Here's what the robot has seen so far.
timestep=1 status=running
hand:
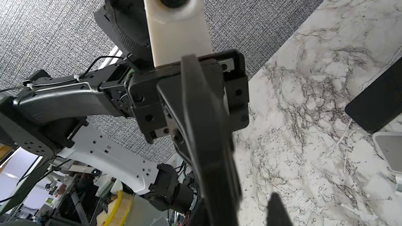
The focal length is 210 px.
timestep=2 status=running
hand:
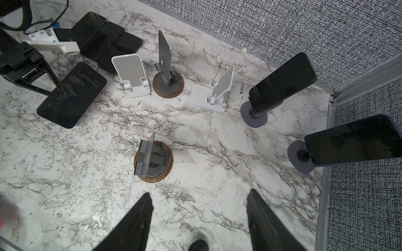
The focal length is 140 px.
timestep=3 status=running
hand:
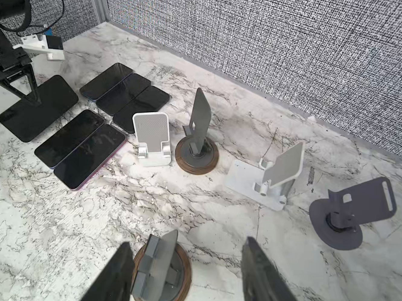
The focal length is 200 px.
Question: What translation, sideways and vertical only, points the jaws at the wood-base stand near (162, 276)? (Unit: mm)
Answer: 15 millimetres left / 113 millimetres down.

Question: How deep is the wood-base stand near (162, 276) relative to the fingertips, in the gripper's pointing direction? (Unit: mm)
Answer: 56 millimetres.

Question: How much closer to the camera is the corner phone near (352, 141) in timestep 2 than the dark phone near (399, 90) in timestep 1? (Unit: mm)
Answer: 50 millimetres.

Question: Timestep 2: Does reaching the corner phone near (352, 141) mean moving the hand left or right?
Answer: Right.

